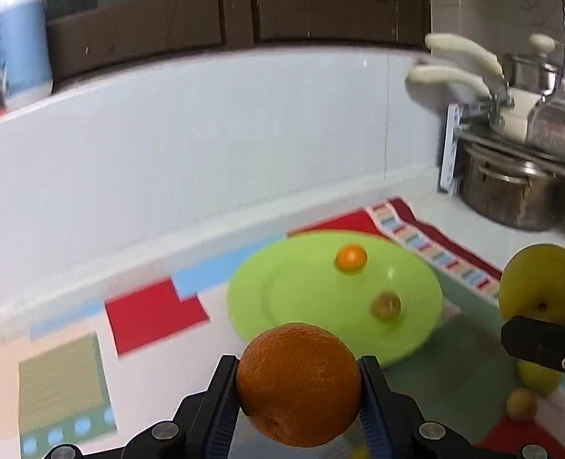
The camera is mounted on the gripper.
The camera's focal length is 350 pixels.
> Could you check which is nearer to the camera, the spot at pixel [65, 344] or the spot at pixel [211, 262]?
The spot at pixel [65, 344] is closest.
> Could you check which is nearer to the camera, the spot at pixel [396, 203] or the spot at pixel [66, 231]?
The spot at pixel [66, 231] is closest.
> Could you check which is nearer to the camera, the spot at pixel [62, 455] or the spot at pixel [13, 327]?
The spot at pixel [62, 455] is closest.
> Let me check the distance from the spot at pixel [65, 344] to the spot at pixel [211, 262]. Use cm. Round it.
20 centimeters or so.
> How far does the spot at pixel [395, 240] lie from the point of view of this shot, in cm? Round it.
The depth is 46 centimeters.
